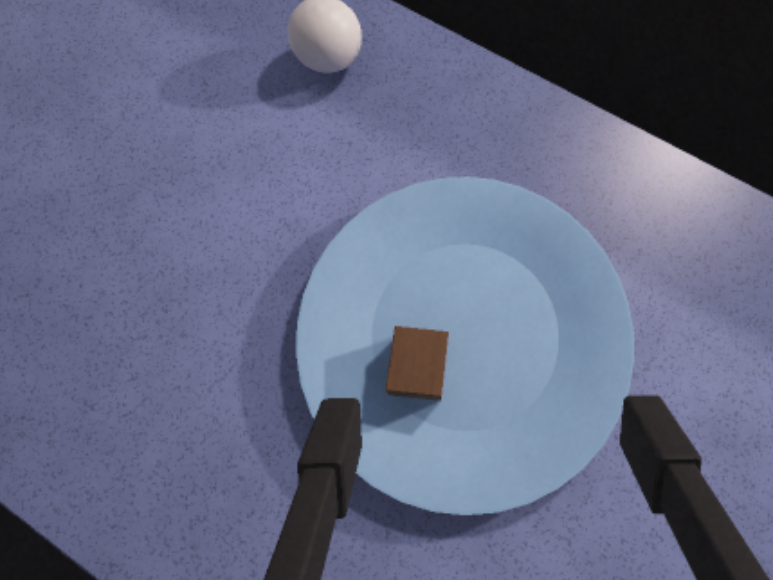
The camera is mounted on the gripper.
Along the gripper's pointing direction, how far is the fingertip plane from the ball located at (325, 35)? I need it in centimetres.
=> 40.3cm
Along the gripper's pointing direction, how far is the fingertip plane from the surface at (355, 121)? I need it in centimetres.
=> 42.1cm
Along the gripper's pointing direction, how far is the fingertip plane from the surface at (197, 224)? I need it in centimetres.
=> 35.6cm
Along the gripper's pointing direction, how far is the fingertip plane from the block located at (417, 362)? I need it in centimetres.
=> 25.1cm
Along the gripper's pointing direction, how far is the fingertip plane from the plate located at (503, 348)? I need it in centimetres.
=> 29.2cm
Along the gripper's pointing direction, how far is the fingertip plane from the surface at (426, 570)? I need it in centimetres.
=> 20.1cm
